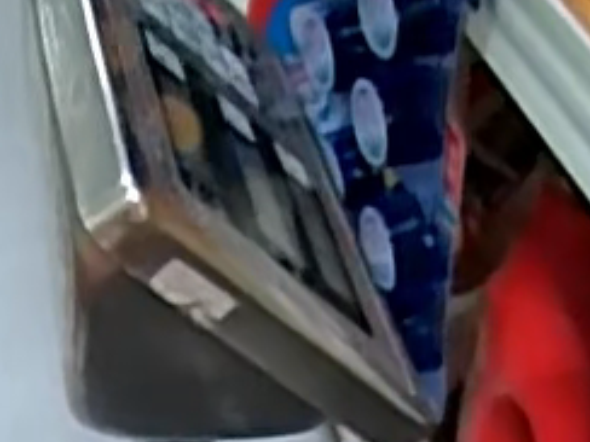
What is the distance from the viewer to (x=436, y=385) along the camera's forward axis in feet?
2.933

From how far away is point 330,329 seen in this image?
0.434 m

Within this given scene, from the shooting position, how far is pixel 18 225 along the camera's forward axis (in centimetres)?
157.0

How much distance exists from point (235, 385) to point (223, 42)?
17.1 centimetres

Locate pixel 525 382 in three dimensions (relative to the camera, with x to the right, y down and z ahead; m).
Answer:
(0.128, 0.090, 0.800)

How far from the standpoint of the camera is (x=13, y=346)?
1418 mm

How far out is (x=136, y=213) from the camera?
375mm

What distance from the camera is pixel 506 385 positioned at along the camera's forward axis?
82.0 cm

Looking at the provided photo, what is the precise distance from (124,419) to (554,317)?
402 millimetres

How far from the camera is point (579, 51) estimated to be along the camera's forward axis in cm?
58.9

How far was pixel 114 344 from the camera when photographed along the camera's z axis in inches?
16.87

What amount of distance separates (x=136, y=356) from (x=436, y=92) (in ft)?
1.263

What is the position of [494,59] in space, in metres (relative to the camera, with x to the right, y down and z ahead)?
(0.093, -0.076, 0.669)

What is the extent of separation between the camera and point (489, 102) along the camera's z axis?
101.3 centimetres

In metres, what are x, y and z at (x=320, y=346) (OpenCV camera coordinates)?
(0.007, 0.037, 0.421)

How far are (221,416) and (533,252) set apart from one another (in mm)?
380
